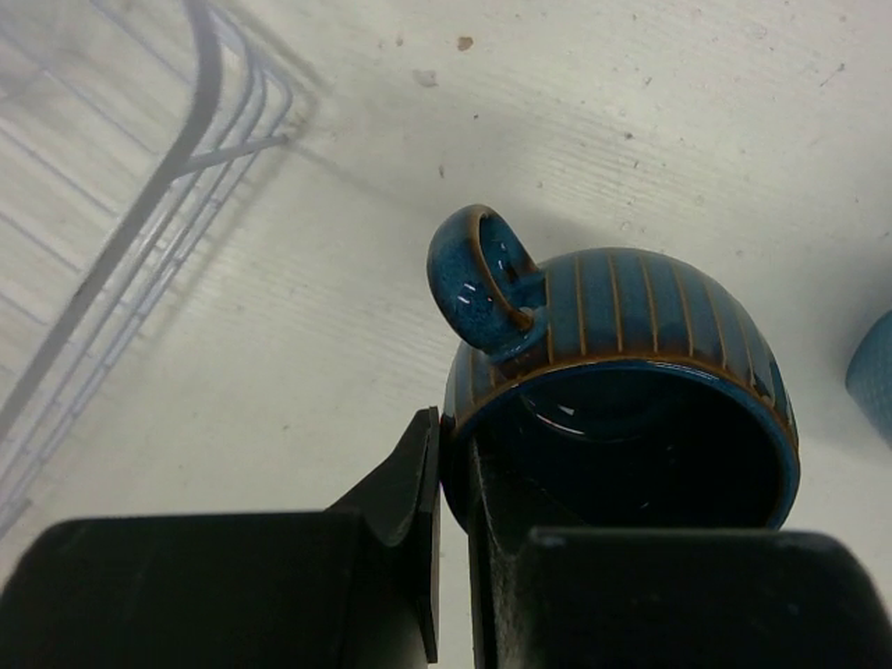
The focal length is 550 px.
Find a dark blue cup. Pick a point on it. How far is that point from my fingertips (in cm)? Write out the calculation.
Where the fingertips would meet: pixel (451, 409), depth ≈ 14.9 cm
Dark blue cup: pixel (623, 382), depth ≈ 16.7 cm
Ahead = object depth - fingertip depth = 16.7 - 14.9 = 1.8 cm
Right of the fingertips ≈ 5.2 cm
Down from the fingertips ≈ -0.6 cm
Straight-line distance = sqrt(ahead^2 + right^2 + down^2) = sqrt(1.8^2 + 5.2^2 + (-0.6)^2) = 5.5 cm
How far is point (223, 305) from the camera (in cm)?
24.0
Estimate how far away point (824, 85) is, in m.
0.20
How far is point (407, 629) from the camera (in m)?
0.06
